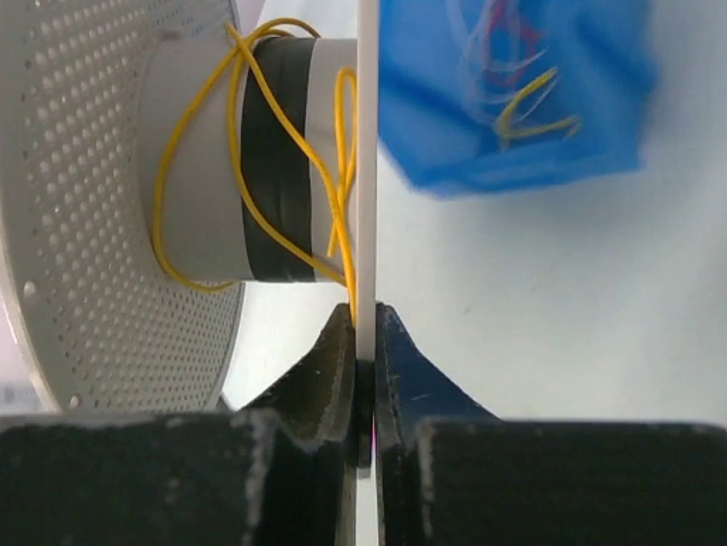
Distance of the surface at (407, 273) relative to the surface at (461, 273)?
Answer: 59 millimeters
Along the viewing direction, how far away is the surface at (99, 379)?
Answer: 157 millimeters
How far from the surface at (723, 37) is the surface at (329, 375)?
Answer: 328 millimeters
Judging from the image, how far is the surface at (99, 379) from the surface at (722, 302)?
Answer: 285 millimeters
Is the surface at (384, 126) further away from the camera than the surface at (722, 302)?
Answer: yes
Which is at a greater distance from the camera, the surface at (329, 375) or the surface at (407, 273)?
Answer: the surface at (407, 273)
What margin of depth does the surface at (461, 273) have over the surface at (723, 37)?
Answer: 120 millimeters
